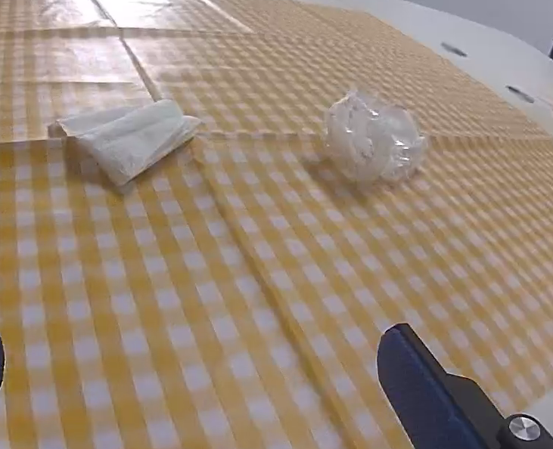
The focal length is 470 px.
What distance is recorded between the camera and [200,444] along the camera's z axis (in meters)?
0.167

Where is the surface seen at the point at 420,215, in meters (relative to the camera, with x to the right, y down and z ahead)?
(0.110, -0.006, 0.342)

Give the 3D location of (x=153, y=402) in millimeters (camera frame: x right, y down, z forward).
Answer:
(-48, 73, 175)

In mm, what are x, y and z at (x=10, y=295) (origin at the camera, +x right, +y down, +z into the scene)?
(-123, 35, 190)

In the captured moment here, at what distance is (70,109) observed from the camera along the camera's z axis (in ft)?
1.094

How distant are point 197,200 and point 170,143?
0.046 metres

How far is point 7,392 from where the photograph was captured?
0.154 m

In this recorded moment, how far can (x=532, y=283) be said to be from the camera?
316mm

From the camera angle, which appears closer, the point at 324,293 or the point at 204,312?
the point at 204,312

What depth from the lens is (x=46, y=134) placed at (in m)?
0.299

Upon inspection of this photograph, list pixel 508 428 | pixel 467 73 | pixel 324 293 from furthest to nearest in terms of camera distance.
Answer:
1. pixel 467 73
2. pixel 324 293
3. pixel 508 428

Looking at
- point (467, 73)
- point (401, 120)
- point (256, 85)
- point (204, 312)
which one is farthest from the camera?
point (467, 73)

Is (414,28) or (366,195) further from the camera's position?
(414,28)

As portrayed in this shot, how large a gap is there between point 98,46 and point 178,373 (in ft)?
1.300

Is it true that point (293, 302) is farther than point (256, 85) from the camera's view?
No

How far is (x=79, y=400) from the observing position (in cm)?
16.4

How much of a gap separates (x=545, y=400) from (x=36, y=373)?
0.271m

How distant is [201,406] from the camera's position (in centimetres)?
18.0

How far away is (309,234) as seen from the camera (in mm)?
289

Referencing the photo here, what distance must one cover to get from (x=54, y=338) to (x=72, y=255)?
54mm

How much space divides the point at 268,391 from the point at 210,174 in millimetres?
156

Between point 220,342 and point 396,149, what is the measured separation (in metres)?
0.194

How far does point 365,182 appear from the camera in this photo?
35.1 centimetres
